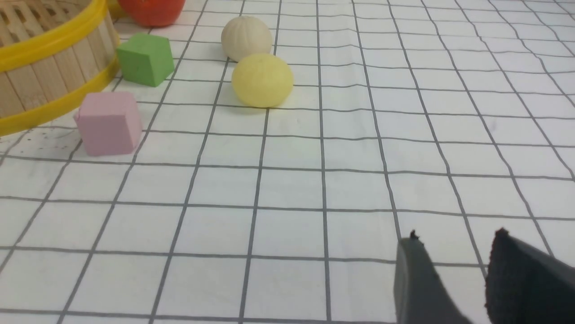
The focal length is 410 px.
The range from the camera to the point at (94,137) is 302 millimeters.
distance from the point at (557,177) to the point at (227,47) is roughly 314 millimeters
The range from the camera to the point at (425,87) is 396 millimeters.
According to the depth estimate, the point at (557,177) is 307 millimeters from the camera.
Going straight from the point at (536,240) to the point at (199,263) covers 215 millimeters.
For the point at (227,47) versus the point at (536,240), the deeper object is the point at (227,47).
